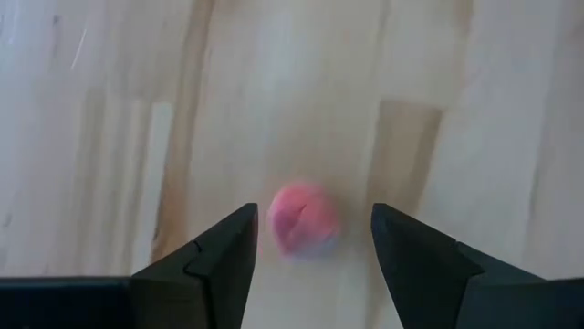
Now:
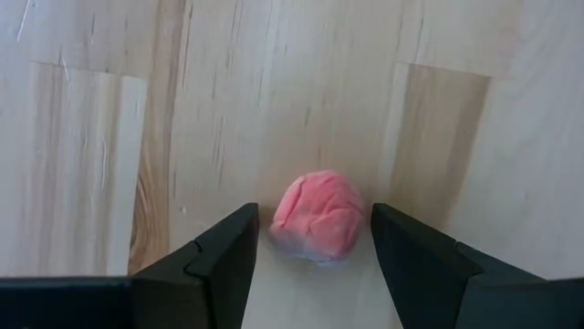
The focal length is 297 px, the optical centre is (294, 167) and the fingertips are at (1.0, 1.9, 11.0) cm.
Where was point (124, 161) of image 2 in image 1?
[151, 169]
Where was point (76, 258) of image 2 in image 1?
[107, 249]
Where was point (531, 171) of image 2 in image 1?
[477, 182]
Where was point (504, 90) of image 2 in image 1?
[453, 118]
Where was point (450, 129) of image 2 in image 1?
[412, 149]
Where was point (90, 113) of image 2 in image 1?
[126, 130]
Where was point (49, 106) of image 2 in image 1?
[93, 124]
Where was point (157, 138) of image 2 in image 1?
[179, 151]
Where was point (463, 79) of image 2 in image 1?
[422, 110]
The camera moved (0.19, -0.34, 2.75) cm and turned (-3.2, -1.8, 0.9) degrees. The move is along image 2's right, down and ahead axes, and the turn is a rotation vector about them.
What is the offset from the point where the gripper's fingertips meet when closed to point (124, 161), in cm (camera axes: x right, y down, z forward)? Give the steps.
In image 1: (151, 169)
Lens distortion: small
Without the rotation = (151, 169) rotated by (3.2, 1.8, -0.9) degrees = (162, 155)
Shift in x = 162 − 124 = 38 px
Pixels from centre = 162 − 294 = -132 px
Depth = (focal length × move right − pixels from centre × move ahead) ÷ shift = (297 × 0.19 − (-132) × 2.75) ÷ 38 = (56.43 − (-363)) ÷ 38 = 419.43 ÷ 38 = 11.0 cm
Right of the camera = (x − centre x) × depth ÷ focal length = (124 − 294) × 11.0 ÷ 297 = -6.3 cm
Down from the camera = (y − centre y) × depth ÷ focal length = (161 − 167) × 11.0 ÷ 297 = -0.2 cm
Offset = (right, down, depth) − fingertips = (-6.3, -0.2, 11.0) − (1.0, 1.9, 11.0) = (-7.3, -2.1, 0.0) cm
Is that point where the fingertips would close? no
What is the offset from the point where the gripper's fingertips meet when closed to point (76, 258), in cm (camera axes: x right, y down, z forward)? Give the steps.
In image 1: (107, 249)
Lens distortion: small
Without the rotation = (107, 249) rotated by (3.2, 1.8, -0.9) degrees = (123, 233)
Shift in x = 123 − 76 = 47 px
Pixels from centre = 123 − 294 = -171 px
Depth = (focal length × move right − pixels from centre × move ahead) ÷ shift = (297 × 0.19 − (-171) × 2.75) ÷ 47 = (56.43 − (-470.25)) ÷ 47 = 526.68 ÷ 47 = 11.2 cm
Right of the camera ≈ -8.4 cm
Down from the camera ≈ 3.5 cm
Offset = (right, down, depth) − fingertips = (-8.4, 3.5, 11.2) − (1.0, 1.9, 11.0) = (-9.4, 1.6, 0.2) cm
Is that point where the fingertips would close? no
